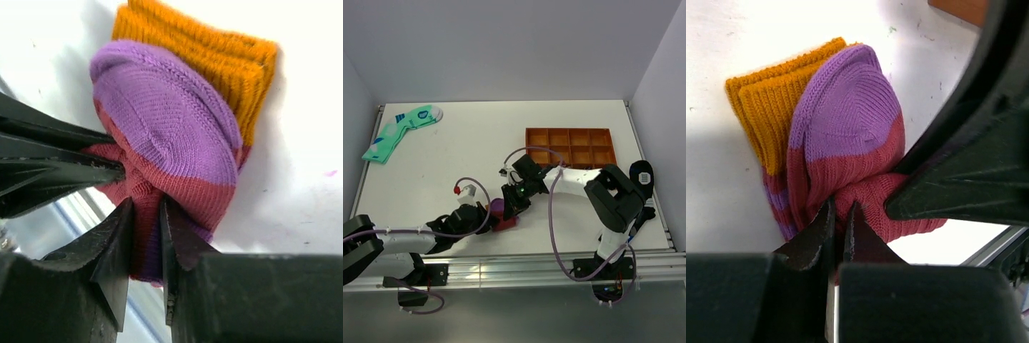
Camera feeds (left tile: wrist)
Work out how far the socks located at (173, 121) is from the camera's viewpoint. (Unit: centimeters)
11 centimeters

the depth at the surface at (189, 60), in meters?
0.11 meters

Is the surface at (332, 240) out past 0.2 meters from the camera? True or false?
false

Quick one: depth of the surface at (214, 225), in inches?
5 inches

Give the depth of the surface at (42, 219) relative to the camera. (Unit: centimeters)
41 centimeters

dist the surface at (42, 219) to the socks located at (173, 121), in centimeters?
37 centimeters

